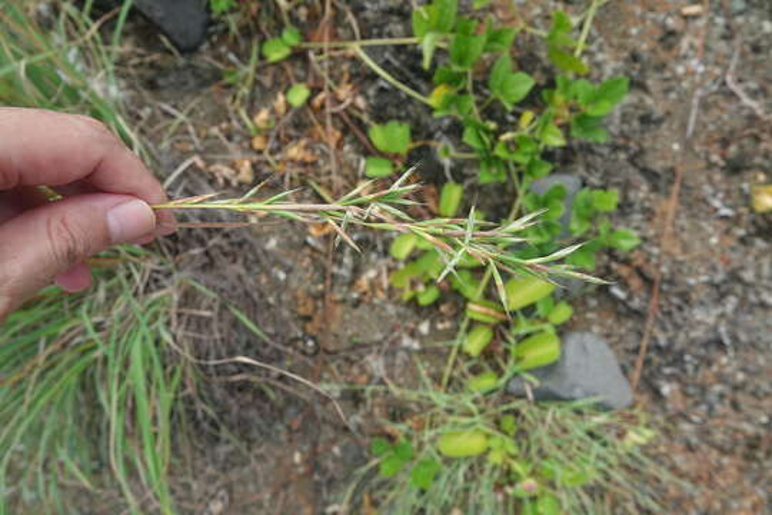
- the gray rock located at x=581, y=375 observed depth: 59 cm
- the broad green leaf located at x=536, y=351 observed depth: 57 cm
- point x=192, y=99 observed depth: 62 cm
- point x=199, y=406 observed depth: 61 cm
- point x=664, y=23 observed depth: 58 cm
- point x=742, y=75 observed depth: 57 cm
